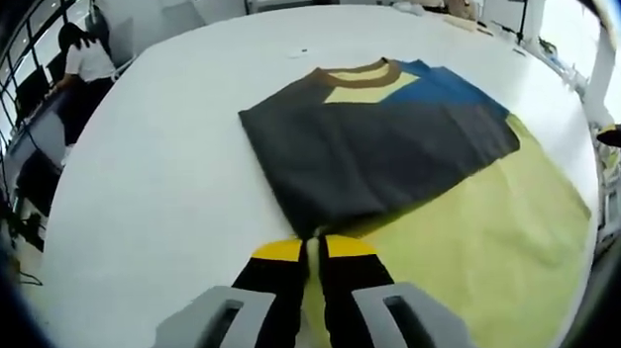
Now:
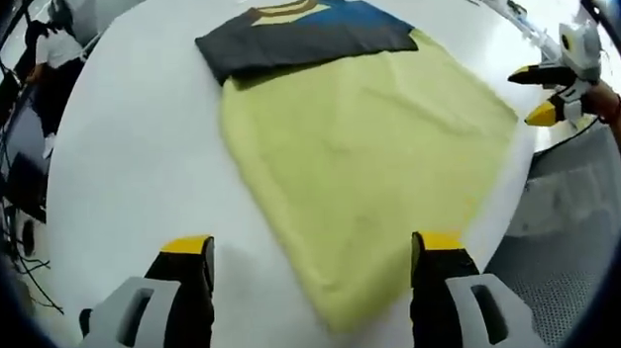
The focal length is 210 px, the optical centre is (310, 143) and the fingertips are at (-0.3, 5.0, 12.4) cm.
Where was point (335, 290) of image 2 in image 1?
out of view
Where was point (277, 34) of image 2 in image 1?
[369, 128]
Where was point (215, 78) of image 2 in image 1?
[279, 204]
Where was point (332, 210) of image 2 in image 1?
out of view
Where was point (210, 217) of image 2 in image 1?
out of view
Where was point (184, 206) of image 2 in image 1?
out of view
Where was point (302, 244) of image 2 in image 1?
out of view
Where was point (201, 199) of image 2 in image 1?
out of view
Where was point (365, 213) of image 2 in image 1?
out of view
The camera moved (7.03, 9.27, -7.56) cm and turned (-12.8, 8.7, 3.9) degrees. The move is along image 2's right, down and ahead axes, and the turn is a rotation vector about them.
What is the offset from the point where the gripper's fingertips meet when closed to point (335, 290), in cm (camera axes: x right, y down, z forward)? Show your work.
Same point in image 1: out of view, so can't triangulate
Estimated depth ≈ 11.5 cm
Right of the camera ≈ 1.7 cm
Down from the camera ≈ 9.9 cm
Offset = (right, down, depth) − fingertips = (1.7, 9.9, 11.5) − (-0.3, 5.0, 12.4) = (2.0, 4.9, -0.9) cm
Would the fingertips close on that exact spot? no
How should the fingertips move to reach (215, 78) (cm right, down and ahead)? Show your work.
Same point in image 1: (279, 204)
Lens distortion: too large to triangulate
Estimated depth ≈ 21.8 cm
Right of the camera ≈ -11.0 cm
Down from the camera ≈ -7.5 cm
Offset = (right, down, depth) − fingertips = (-11.0, -7.5, 21.8) − (-0.3, 5.0, 12.4) = (-10.7, -12.5, 9.4) cm
Would the fingertips close on that exact spot? no
